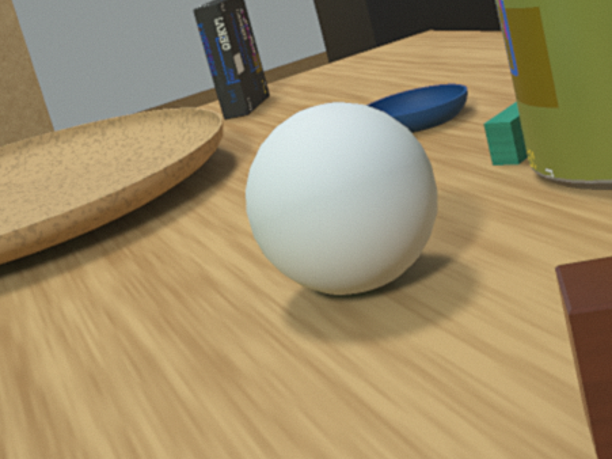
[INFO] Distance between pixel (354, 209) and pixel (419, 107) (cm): 24
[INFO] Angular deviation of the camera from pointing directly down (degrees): 72
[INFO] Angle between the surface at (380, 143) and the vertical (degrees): 40
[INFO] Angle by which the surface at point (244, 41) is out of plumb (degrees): 0
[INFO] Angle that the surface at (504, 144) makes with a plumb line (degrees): 0
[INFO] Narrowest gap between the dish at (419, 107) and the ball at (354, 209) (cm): 14
